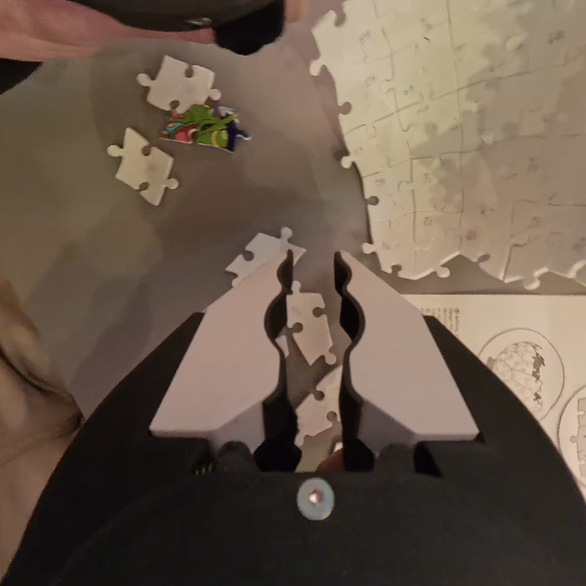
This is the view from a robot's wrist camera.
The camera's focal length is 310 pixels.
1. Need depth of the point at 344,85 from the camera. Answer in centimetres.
14.1cm
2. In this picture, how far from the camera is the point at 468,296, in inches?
6.5in
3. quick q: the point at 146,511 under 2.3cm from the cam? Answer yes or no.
No
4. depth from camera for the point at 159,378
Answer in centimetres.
7.7cm
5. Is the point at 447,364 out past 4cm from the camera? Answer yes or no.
Yes
